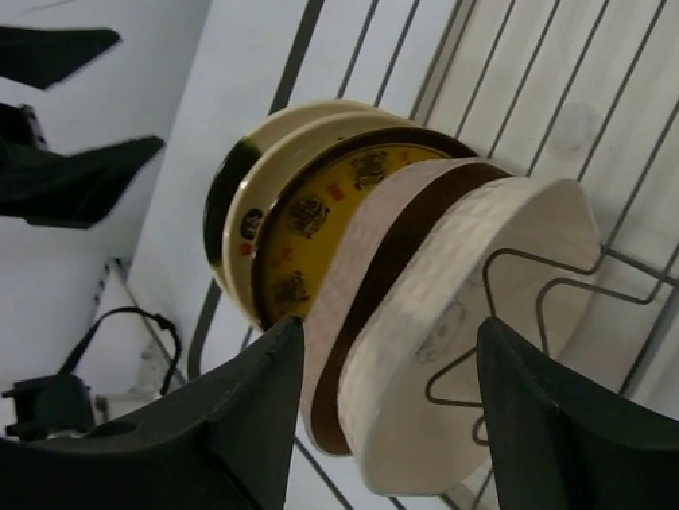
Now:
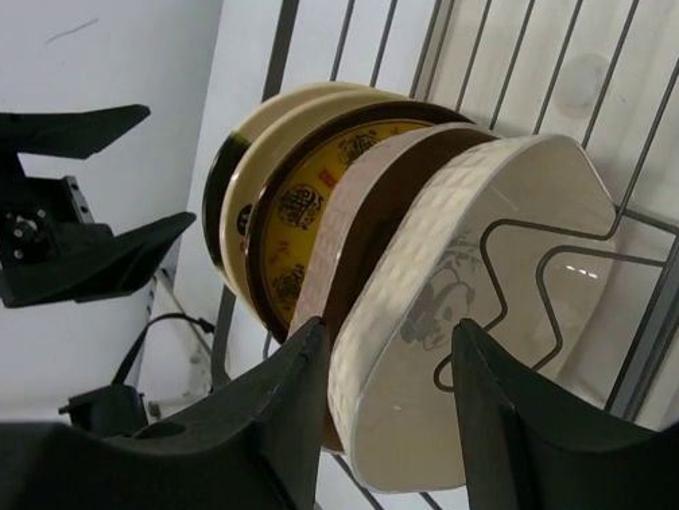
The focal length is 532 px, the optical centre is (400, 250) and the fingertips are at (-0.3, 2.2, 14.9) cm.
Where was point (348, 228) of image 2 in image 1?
[377, 245]
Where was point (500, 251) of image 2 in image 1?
[498, 277]
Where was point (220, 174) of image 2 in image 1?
[227, 179]
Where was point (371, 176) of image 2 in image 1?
[400, 197]
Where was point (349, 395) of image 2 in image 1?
[366, 403]
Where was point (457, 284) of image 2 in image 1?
[454, 303]
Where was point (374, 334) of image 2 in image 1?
[397, 345]
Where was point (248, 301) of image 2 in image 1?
[245, 302]
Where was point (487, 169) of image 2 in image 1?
[510, 204]
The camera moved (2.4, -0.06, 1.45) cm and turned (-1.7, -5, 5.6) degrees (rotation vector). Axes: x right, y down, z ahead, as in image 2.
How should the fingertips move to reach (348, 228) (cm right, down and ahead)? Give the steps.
Match in image 1: (377, 245)
Lens distortion: small
Without the rotation = (377, 245) rotated by (1.7, 5, -5.6) degrees = (422, 229)
Shift in x = 422 - 348 = 74 px
Pixels from centre = 422 - 400 = 22 px
Depth = (focal length * move right - pixels from centre * move ahead) / shift = (532 * 2.4 - 22 * 1.45) / 74 = (1276.8 - 31.9) / 74 = 1244.9 / 74 = 16.8 cm
Right of the camera = (x - centre x) * depth / focal length = (348 - 400) * 16.8 / 532 = -1.6 cm
Down from the camera = (y - centre y) * depth / focal length = (228 - 250) * 16.8 / 532 = -0.7 cm
From the fingertips = (right, down, depth) - fingertips = (-1.6, -0.7, 16.8) - (-0.3, 2.2, 14.9) = (-1.3, -2.9, 1.9) cm
Is that point where the fingertips would close? no
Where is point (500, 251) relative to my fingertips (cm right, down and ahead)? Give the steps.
Match in image 1: (498, 277)
Lens distortion: small
Without the rotation = (498, 277) rotated by (1.7, 5, -5.6) degrees = (548, 249)
Shift in x = 548 - 500 = 48 px
Pixels from centre = 548 - 400 = 148 px
Depth = (focal length * move right - pixels from centre * move ahead) / shift = (532 * 2.4 - 148 * 1.45) / 48 = (1276.8 - 214.6) / 48 = 1062.2 / 48 = 22.1 cm
Right of the camera = (x - centre x) * depth / focal length = (500 - 400) * 22.1 / 532 = 4.2 cm
Down from the camera = (y - centre y) * depth / focal length = (251 - 250) * 22.1 / 532 = 0.0 cm
From the fingertips = (right, down, depth) - fingertips = (4.2, 0.0, 22.1) - (-0.3, 2.2, 14.9) = (4.5, -2.2, 7.2) cm
Is that point where the fingertips would close? no
